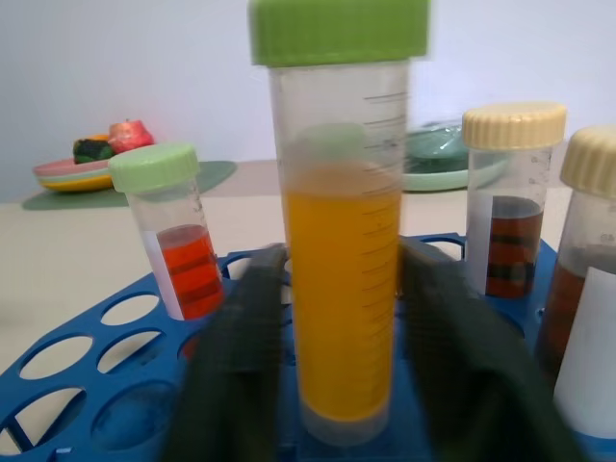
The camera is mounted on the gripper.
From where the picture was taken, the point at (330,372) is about 4 in away.
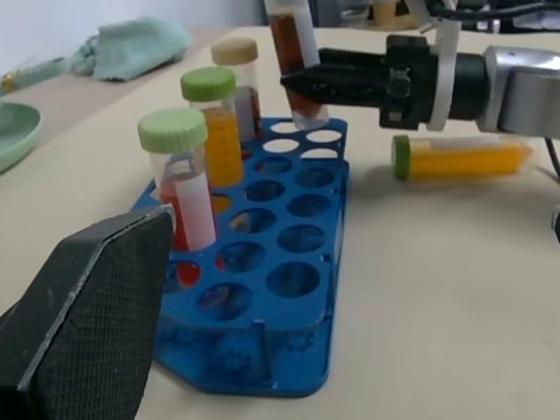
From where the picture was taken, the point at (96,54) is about 30 in away.
